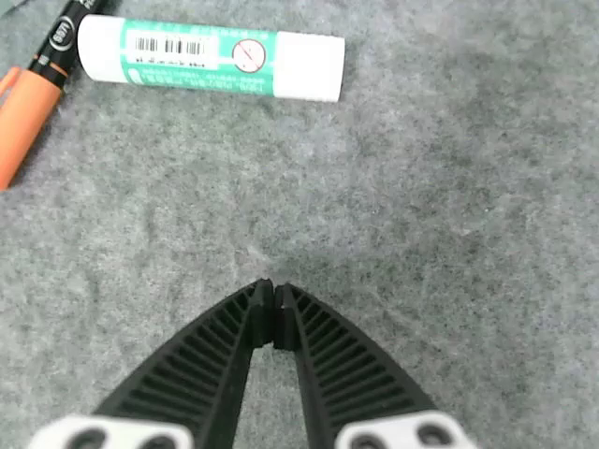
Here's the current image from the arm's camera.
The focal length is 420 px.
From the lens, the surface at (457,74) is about 5.7 inches away.
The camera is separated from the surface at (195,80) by 5.1 inches.
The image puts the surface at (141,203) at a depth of 5.5 inches.
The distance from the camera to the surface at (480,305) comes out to 5.3 inches.
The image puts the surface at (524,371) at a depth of 5.2 inches.
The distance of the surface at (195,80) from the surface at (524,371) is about 5.4 inches.
